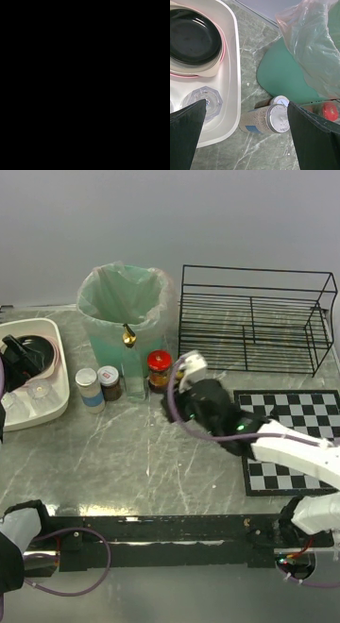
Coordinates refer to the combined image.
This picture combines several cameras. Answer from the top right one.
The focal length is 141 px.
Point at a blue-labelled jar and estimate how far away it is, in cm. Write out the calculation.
Location: (261, 119)
Endpoints: (261, 107), (265, 133)
Apparent span = sqrt((265 - 261)**2 + (133 - 107)**2) = 26 px
Physical span ~ 5.5 cm
Distance from the camera = focal length * physical span / apparent span = 141 * 5.5 / 26 = 29.8 cm
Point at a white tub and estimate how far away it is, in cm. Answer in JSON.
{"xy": [231, 71], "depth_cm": 36.0}
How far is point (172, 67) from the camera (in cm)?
31.4
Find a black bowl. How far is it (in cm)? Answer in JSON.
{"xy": [188, 35], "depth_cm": 34.8}
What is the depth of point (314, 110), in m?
0.400
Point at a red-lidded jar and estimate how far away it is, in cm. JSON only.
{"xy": [329, 110], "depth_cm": 37.6}
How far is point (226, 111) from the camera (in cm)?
35.1
